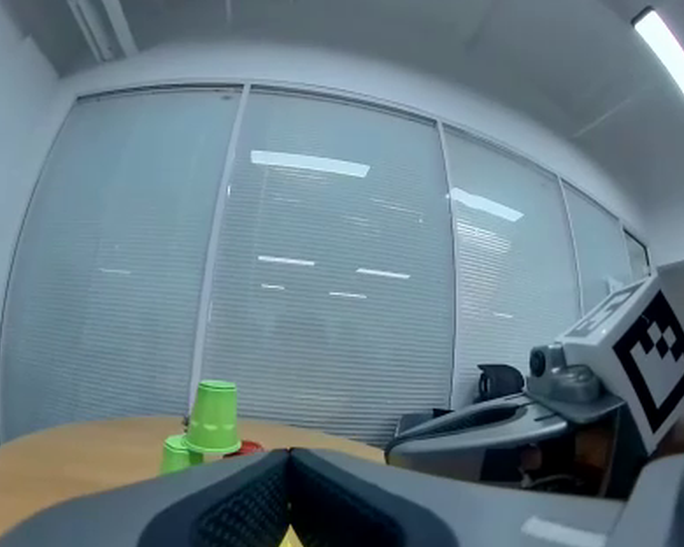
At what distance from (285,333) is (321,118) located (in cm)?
112.7

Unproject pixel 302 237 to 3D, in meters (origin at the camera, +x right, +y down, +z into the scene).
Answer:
(-0.164, -0.154, 1.120)

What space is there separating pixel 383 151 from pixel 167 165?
3.470ft

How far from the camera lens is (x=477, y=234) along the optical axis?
1387 millimetres

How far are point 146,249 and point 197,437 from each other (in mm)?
994

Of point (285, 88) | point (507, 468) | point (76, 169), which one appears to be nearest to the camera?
point (507, 468)

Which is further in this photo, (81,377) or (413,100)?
(413,100)

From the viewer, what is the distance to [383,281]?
45.60 inches

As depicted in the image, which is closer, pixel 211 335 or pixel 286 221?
pixel 211 335

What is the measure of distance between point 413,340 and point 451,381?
272 mm

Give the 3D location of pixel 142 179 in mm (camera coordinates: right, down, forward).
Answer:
(-883, -472, 1001)

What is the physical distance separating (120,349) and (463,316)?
59.46 inches

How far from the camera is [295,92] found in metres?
1.370

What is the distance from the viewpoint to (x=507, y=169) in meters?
1.654

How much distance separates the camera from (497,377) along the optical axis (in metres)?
1.027

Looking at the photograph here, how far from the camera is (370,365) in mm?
1042

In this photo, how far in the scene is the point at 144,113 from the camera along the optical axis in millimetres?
1102

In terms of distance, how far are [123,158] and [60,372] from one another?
104.4 cm

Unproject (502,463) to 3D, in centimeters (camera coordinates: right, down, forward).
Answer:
(7.9, 8.4, 9.8)

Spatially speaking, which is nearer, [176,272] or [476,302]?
[176,272]

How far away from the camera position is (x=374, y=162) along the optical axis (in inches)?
52.58

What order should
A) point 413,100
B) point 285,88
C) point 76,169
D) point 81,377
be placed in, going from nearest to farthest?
point 81,377 < point 76,169 < point 285,88 < point 413,100

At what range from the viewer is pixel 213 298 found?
95.4cm
